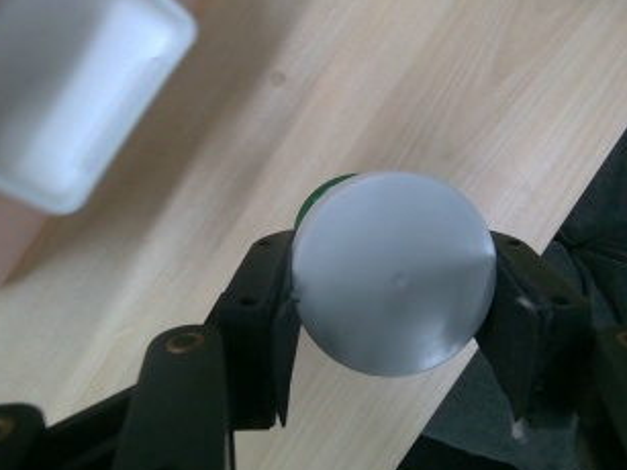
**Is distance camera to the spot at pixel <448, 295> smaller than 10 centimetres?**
Yes

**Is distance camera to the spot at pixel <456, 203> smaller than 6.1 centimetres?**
No

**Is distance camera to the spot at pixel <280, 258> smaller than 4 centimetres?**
No

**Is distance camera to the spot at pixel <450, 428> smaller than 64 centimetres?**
Yes

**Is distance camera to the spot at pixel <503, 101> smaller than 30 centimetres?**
Yes

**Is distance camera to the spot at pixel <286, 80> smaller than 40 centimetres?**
Yes

